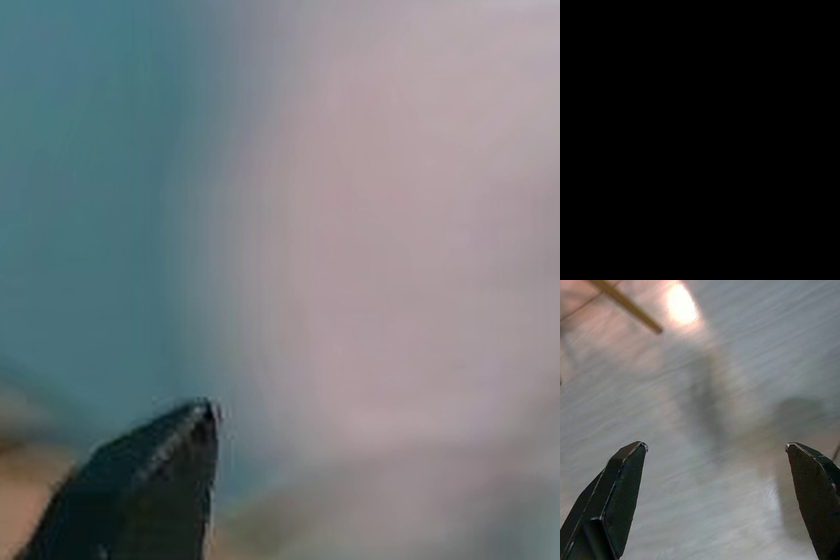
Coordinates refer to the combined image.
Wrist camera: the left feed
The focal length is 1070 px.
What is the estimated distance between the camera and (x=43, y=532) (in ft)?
0.277

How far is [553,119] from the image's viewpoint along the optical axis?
19.3cm

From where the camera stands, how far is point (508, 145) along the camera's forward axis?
0.198 m

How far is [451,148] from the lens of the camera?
8.09 inches

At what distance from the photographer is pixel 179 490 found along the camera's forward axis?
0.100 meters

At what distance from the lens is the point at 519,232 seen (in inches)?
7.86

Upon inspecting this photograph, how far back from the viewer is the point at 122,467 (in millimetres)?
94

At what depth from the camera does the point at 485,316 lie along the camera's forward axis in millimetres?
206

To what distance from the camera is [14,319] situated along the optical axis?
33.47 inches
